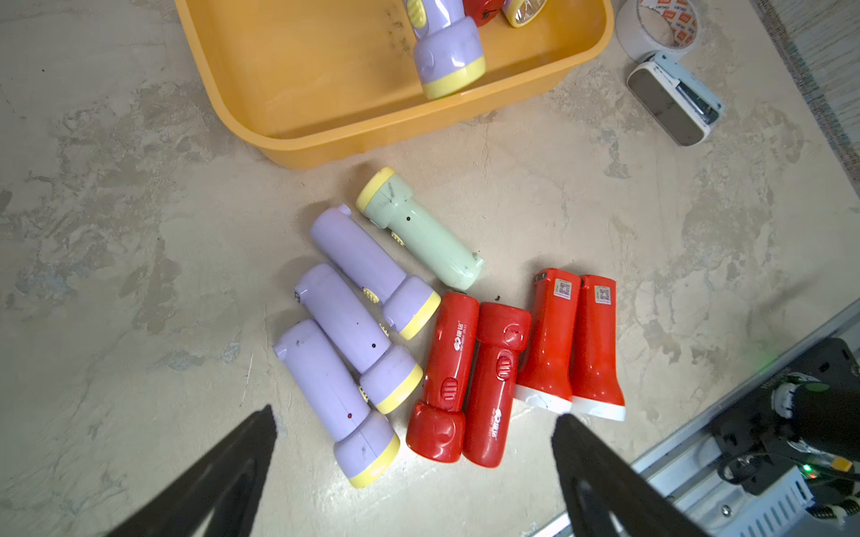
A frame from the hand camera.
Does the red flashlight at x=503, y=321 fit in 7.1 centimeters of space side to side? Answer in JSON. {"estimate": true}
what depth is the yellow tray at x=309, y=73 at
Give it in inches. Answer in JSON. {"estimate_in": 11.5}
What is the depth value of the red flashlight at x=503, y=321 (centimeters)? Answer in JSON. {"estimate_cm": 24.6}
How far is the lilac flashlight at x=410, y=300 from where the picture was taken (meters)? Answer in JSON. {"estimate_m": 0.237}
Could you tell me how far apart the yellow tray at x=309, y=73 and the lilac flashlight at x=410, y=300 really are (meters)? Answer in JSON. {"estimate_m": 0.231}
